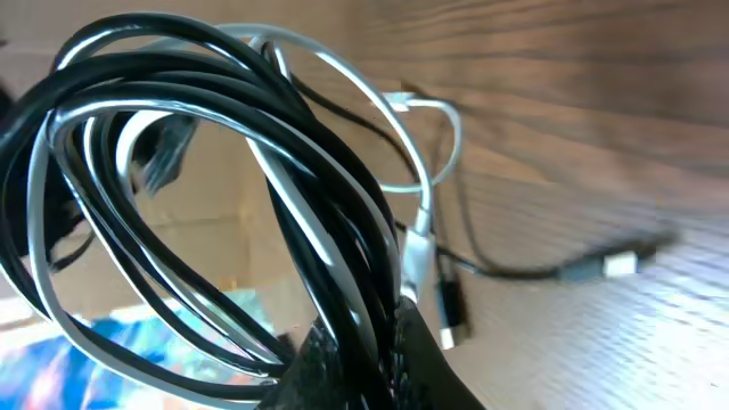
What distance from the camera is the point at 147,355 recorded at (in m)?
0.968

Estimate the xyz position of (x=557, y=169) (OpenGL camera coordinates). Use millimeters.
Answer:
(87, 15, -163)

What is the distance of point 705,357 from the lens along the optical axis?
0.123 metres

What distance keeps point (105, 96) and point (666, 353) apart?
0.194 m

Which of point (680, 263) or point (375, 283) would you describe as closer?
point (375, 283)

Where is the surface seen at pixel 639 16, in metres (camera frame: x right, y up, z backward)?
(0.098, 0.065, -0.128)

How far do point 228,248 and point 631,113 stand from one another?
3.212 ft

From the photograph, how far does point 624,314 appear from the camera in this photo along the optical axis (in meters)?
0.144

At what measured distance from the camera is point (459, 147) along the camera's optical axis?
217mm

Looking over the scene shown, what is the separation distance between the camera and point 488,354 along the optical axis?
215mm

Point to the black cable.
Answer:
(314,276)

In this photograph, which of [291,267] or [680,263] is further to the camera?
[291,267]

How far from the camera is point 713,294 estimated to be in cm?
11.9

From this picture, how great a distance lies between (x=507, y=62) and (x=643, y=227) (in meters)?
0.095

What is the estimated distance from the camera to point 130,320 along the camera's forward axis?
92.6cm

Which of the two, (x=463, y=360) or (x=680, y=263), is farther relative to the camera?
(x=463, y=360)

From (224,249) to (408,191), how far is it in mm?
828

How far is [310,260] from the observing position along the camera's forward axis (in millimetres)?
78
